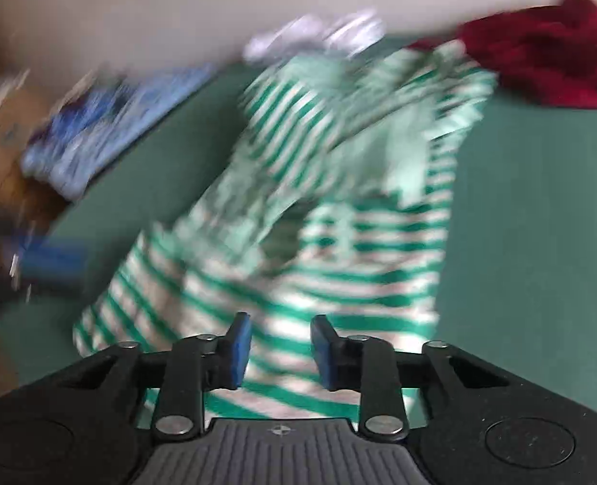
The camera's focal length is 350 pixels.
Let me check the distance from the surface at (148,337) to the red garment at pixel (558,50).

approx. 561 mm

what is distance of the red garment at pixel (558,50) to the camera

approx. 321 mm

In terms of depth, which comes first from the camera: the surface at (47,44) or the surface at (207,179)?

the surface at (207,179)

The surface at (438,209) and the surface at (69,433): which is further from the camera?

the surface at (438,209)

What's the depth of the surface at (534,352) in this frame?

approx. 178 mm

